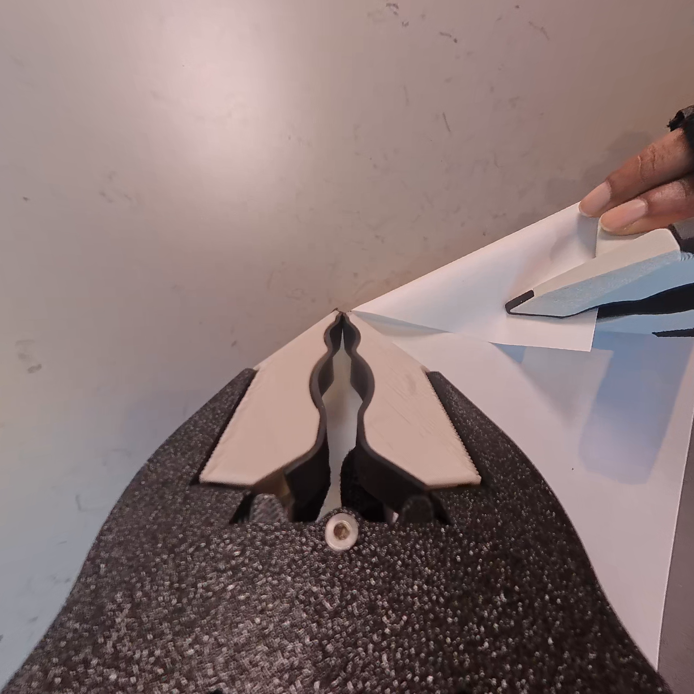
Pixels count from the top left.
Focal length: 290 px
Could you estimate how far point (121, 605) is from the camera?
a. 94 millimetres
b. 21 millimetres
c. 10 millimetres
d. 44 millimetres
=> d
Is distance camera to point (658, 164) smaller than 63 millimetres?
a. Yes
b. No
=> b
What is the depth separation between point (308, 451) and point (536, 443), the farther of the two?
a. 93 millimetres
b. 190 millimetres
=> a
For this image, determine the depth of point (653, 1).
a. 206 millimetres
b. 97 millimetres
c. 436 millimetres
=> a
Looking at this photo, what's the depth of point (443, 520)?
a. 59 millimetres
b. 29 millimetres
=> a
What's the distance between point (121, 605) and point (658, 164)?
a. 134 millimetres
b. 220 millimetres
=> b
